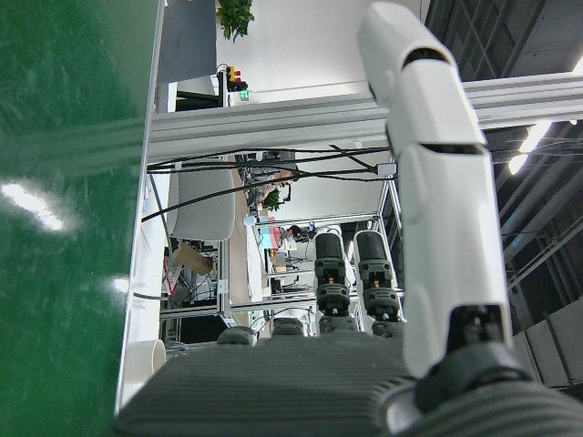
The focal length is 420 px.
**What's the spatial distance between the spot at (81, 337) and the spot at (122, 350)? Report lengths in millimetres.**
Close to 55 millimetres.

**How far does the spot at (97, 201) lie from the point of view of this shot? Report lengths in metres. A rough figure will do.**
Approximately 0.26 metres.

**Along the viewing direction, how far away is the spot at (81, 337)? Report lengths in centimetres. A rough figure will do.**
22 centimetres.

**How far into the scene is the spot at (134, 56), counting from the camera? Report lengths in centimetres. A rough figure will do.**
Its depth is about 35 centimetres.

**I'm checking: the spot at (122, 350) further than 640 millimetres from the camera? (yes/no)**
no

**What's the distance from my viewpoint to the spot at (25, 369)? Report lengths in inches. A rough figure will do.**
7 inches.

